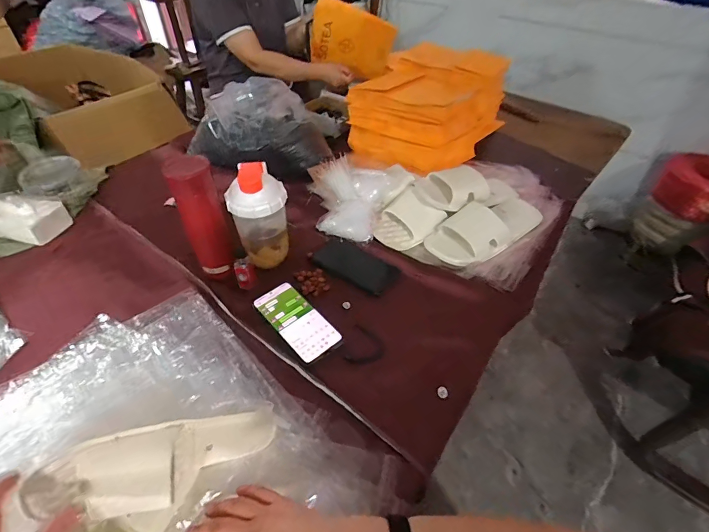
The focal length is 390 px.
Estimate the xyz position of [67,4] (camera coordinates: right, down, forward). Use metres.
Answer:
(-1.506, -1.369, 2.031)

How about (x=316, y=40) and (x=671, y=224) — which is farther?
(x=671, y=224)

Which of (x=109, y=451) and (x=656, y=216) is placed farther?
(x=656, y=216)

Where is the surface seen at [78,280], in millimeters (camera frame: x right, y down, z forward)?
(-514, 27, 720)

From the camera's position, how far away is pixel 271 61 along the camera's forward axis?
1304mm

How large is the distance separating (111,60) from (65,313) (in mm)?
1815

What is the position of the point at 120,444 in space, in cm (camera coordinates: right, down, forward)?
(-22.2, 16.9, 36.8)

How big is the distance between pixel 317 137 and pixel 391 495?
78.0 cm

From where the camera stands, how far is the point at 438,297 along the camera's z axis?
702 millimetres

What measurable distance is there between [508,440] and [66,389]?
1.228 meters

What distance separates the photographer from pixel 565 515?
44.01 inches

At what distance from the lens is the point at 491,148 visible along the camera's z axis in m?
1.274

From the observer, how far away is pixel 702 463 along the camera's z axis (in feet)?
3.854

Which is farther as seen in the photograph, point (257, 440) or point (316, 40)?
point (316, 40)

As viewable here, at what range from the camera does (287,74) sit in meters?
1.319

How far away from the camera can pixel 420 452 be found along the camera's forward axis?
1.634ft

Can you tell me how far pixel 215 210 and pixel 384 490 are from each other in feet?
1.581

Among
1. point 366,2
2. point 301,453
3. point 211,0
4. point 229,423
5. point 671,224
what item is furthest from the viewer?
point 366,2

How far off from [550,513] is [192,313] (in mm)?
1170

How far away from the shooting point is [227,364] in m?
0.572

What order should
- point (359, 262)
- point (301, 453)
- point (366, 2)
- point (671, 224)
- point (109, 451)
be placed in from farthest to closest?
point (366, 2) → point (671, 224) → point (359, 262) → point (301, 453) → point (109, 451)

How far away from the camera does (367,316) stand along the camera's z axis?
0.668 metres

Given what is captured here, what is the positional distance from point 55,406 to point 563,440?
4.631 feet
